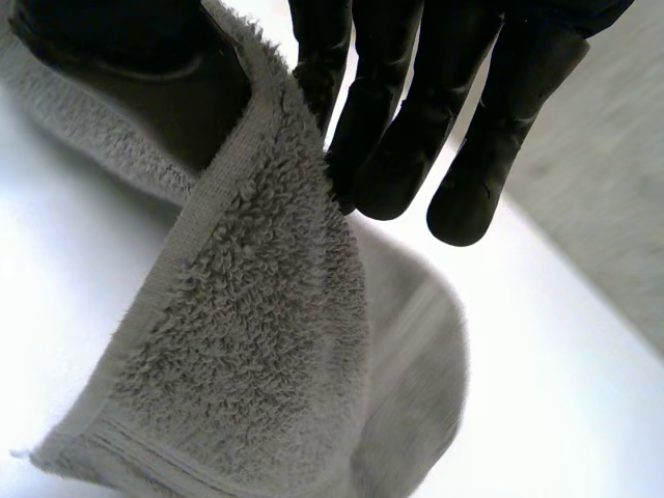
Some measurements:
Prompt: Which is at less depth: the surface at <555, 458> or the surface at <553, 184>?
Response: The surface at <555, 458>.

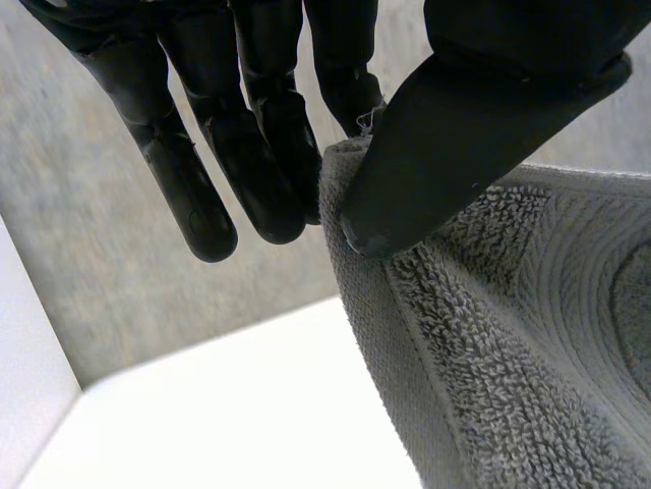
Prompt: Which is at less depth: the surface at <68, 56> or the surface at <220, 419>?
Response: The surface at <220, 419>.

